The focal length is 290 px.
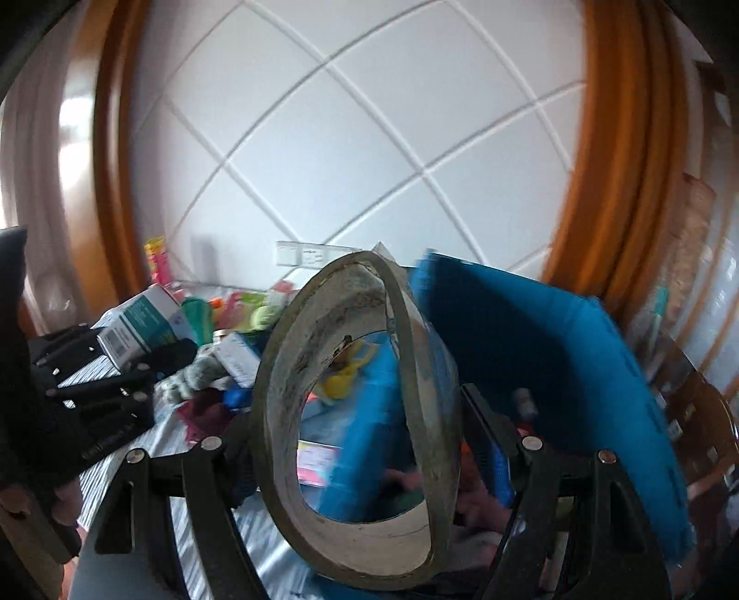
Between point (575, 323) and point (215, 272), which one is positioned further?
point (215, 272)

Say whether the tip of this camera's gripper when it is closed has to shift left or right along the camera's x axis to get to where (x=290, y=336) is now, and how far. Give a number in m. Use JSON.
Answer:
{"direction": "left", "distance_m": 0.030}

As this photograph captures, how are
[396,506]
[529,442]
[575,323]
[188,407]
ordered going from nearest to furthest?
[529,442] < [396,506] < [188,407] < [575,323]

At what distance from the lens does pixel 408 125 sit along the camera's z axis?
2.098 feet

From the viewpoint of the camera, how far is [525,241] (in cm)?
78.5

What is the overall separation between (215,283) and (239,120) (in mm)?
584

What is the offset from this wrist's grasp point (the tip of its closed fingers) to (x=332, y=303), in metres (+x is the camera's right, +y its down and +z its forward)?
(-0.015, -0.040, -0.021)

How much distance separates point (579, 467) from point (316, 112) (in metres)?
0.849

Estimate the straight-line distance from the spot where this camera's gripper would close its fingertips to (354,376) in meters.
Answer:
0.526

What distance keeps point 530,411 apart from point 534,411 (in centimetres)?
1.1

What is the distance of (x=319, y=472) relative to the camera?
404mm

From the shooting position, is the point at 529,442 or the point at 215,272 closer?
the point at 529,442

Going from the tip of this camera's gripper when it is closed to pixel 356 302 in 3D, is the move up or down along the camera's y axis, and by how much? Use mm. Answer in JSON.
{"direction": "up", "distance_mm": 40}

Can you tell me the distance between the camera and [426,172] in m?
0.711

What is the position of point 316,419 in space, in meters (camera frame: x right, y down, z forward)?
(-0.109, 0.219, 0.543)

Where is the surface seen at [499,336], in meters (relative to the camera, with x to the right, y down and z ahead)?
(0.293, 0.055, 0.593)

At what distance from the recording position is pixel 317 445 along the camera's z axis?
0.448 metres

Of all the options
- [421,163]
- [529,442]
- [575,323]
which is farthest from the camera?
[421,163]

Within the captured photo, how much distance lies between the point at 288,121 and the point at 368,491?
84.3cm

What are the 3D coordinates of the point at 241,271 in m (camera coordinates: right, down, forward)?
(-0.445, -0.141, 0.910)

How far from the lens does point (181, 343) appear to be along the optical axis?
0.148m

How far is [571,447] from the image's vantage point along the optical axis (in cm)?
38.7

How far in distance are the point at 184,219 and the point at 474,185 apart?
3.119 ft

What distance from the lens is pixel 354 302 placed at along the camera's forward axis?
0.363 feet

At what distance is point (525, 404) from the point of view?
566 millimetres

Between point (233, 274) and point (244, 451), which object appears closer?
point (244, 451)
